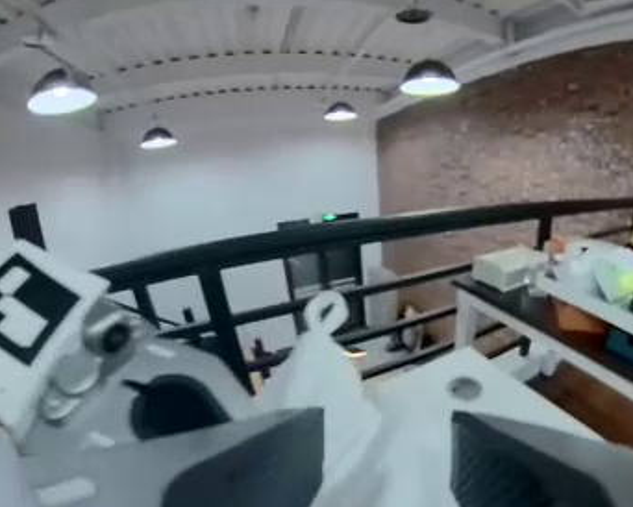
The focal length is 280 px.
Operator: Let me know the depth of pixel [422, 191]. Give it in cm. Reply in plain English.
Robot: Roughly 469 cm.
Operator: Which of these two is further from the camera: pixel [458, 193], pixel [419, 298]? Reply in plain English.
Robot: I'd go with pixel [419, 298].
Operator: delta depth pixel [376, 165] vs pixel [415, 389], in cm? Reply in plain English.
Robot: Roughly 590 cm.
